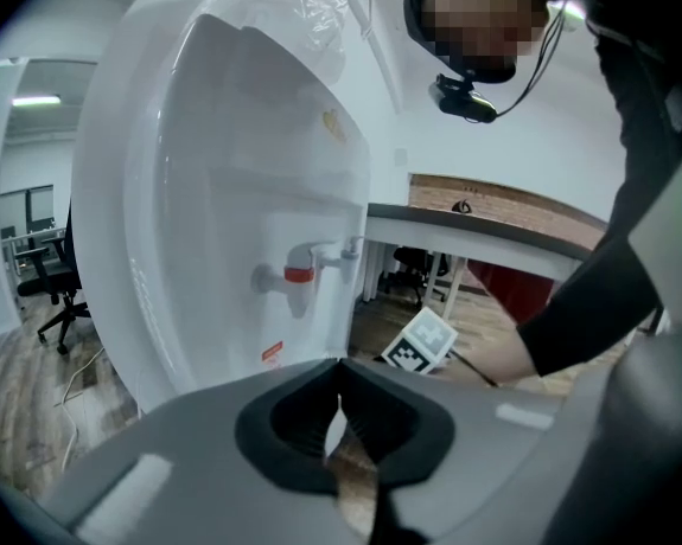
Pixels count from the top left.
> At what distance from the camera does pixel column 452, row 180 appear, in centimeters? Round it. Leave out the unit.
175
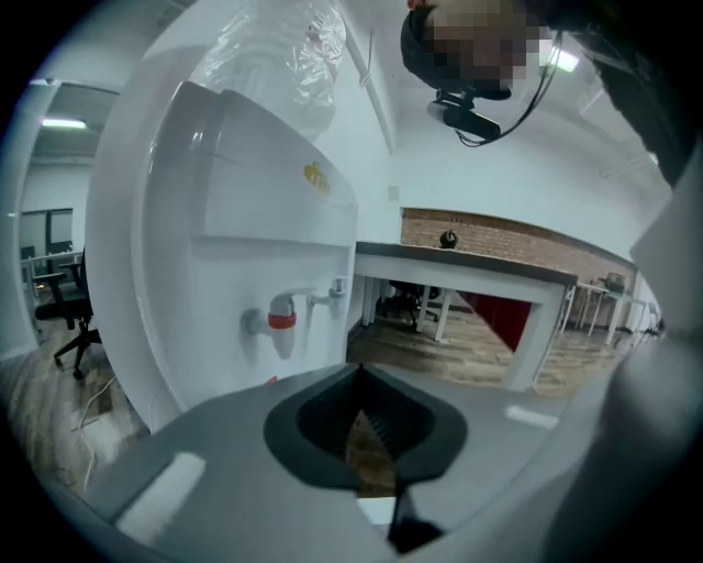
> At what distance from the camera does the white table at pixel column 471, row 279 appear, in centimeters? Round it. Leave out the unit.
27
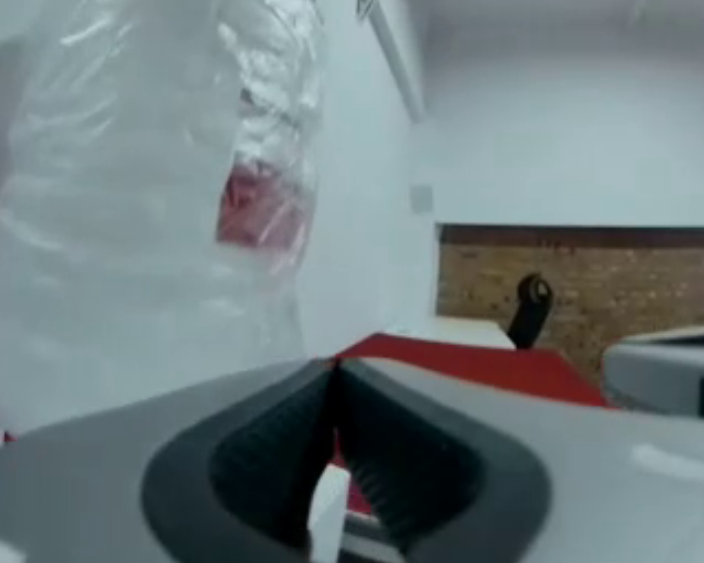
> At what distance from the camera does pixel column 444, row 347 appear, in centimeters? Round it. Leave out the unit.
133
